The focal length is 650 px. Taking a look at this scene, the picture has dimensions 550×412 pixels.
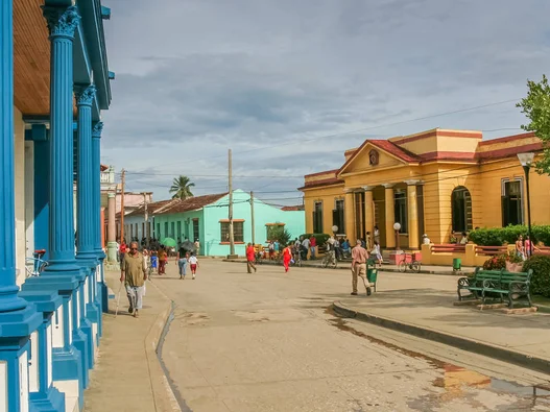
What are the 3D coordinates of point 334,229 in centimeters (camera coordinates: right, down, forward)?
(413, 167, 4478)

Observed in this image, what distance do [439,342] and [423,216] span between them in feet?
84.6

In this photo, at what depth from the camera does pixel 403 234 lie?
3876 centimetres

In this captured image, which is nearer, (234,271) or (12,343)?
(12,343)

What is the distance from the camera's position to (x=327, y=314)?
1516cm

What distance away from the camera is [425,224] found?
35.8m

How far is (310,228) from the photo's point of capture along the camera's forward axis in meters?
50.4

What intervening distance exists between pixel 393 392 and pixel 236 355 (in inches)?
133

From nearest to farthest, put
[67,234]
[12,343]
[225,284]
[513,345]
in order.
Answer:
1. [12,343]
2. [67,234]
3. [513,345]
4. [225,284]

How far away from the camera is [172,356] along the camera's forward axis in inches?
412

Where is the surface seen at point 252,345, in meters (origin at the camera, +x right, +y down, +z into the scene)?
(-0.39, 2.40, 11.06)

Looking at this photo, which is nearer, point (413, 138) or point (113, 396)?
point (113, 396)

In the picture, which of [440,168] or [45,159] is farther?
[440,168]

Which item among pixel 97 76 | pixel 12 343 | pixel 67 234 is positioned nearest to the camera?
pixel 12 343

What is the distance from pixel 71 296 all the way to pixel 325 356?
433 cm

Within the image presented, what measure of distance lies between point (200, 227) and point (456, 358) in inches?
2100

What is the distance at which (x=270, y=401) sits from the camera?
24.0 ft

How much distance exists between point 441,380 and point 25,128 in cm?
1102

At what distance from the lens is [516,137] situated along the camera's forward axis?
32007 millimetres

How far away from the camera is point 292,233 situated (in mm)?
67363

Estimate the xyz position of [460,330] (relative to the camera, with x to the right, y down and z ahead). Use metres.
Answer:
(3.20, 2.14, 11.11)

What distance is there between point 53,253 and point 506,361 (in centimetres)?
624

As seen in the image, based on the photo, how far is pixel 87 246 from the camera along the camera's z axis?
10.8 metres
